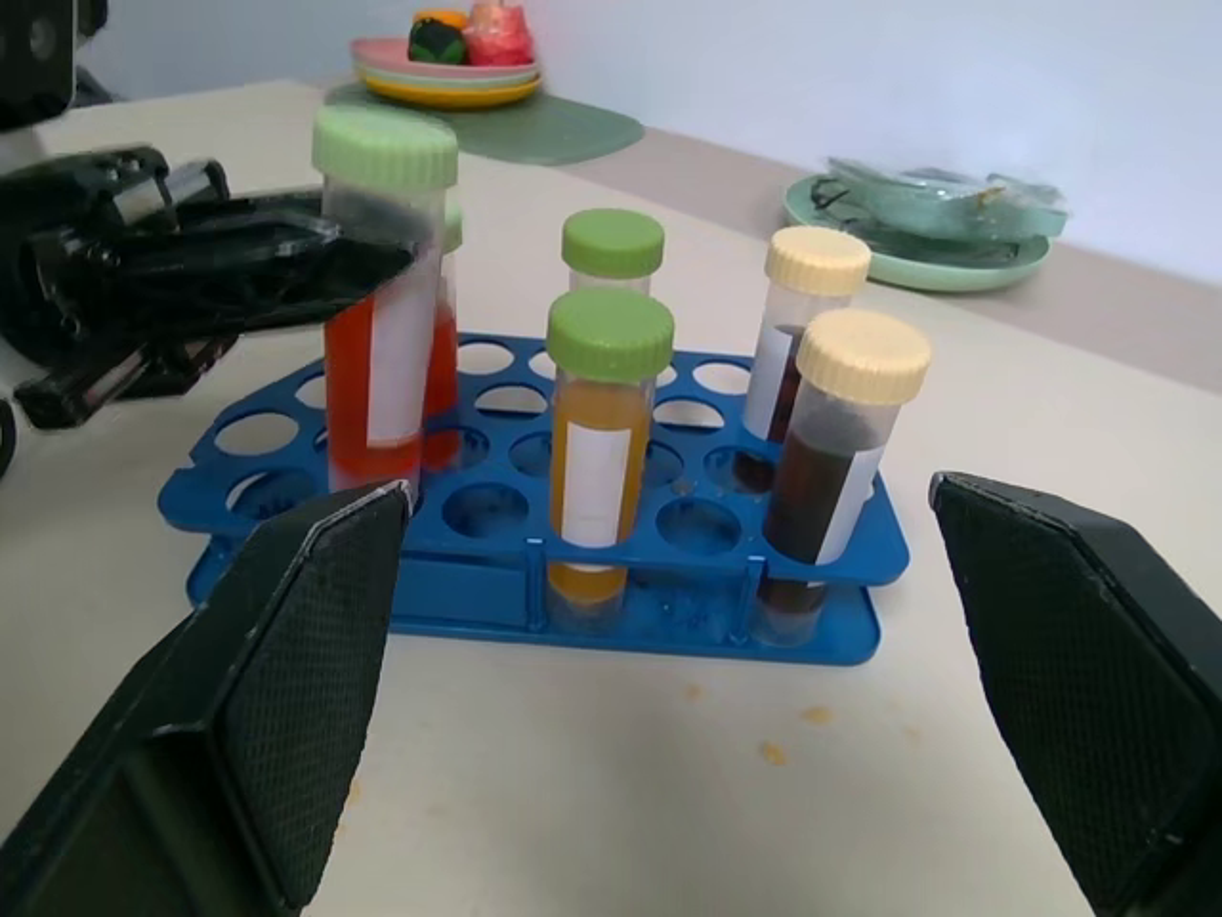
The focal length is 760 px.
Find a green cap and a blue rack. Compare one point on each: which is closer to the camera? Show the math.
Green cap: at (608, 335), depth ≈ 18.9 cm
Blue rack: at (482, 543), depth ≈ 22.7 cm
Compare the depths: 18.9 < 22.7
Closer to the camera: green cap
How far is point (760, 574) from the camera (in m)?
0.231
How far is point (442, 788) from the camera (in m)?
0.210
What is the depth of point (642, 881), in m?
0.193
